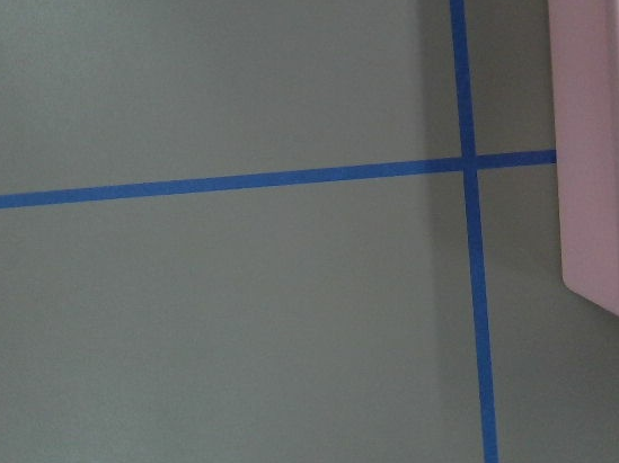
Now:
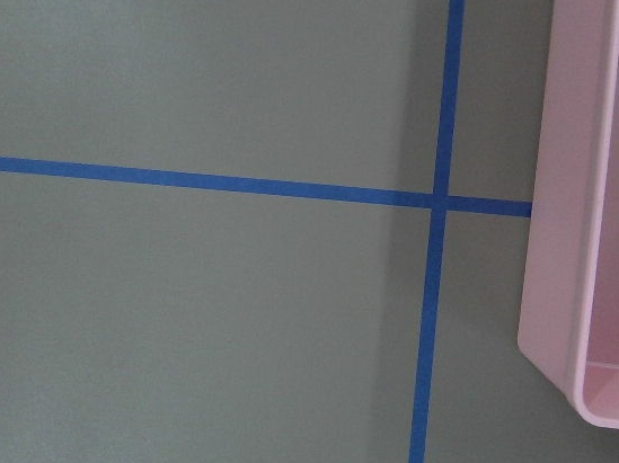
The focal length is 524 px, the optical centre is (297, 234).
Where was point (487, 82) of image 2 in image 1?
[496, 44]
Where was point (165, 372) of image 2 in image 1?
[241, 363]
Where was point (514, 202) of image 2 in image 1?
[539, 152]
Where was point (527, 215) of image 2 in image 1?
[553, 162]
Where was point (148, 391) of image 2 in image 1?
[228, 384]
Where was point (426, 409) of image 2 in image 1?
[488, 356]
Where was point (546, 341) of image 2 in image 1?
[594, 274]
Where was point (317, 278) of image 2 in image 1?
[367, 254]
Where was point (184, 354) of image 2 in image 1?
[256, 344]
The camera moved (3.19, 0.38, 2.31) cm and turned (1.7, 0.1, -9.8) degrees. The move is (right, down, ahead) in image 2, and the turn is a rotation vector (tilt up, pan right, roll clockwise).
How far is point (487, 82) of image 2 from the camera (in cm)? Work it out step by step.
In image 1: (496, 44)
Lens distortion: small
Without the rotation = (496, 44) rotated by (-1.7, -0.1, 9.8) degrees = (521, 97)
Shift in x = 521 - 487 = 34 px
Pixels from centre = 521 - 297 = 224 px
Depth = (focal length * move right - pixels from centre * move ahead) / shift = (524 * 3.19 - 224 * 2.31) / 34 = (1671.56 - 517.44) / 34 = 1154.12 / 34 = 33.9 cm
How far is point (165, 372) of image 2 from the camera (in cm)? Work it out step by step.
In image 1: (241, 363)
Lens distortion: small
Without the rotation = (241, 363) rotated by (-1.7, -0.1, 9.8) degrees = (217, 368)
Shift in x = 217 - 165 = 52 px
Pixels from centre = 217 - 297 = -80 px
Depth = (focal length * move right - pixels from centre * move ahead) / shift = (524 * 3.19 - (-80) * 2.31) / 52 = (1671.56 - (-184.8)) / 52 = 1856.36 / 52 = 35.7 cm
